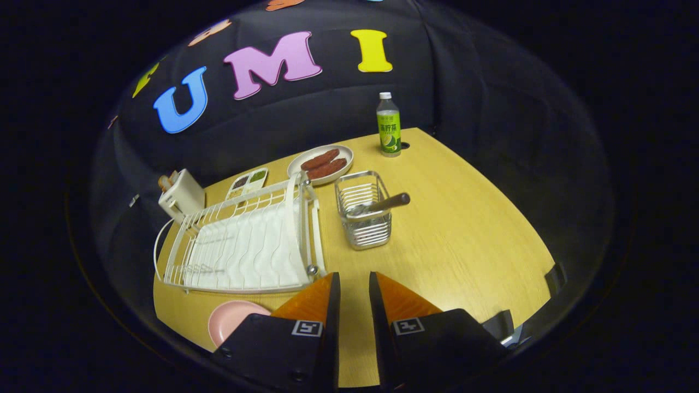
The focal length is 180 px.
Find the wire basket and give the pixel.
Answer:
(365, 217)

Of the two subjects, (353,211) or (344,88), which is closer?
(353,211)

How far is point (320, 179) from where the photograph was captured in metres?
0.434

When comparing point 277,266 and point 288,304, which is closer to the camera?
point 288,304

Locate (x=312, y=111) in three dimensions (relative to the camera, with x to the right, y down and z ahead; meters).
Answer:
(-0.167, -0.430, 0.621)

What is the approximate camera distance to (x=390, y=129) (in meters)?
0.427

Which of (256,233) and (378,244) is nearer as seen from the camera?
(378,244)

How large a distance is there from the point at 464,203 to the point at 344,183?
0.288 meters

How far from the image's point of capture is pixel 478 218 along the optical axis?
277 millimetres

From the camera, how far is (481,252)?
0.226 meters

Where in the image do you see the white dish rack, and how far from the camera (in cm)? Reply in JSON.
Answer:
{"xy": [246, 239], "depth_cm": 34.7}

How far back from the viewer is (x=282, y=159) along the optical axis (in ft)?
2.156

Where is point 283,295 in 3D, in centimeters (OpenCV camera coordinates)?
(-11.9, 17.8, 24.9)

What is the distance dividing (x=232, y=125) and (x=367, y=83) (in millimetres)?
593

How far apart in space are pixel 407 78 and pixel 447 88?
20.3 cm

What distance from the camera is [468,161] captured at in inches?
29.42

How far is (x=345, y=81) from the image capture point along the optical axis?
55.6cm

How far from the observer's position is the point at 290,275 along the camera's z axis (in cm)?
27.1

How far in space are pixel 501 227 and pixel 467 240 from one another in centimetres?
8.3
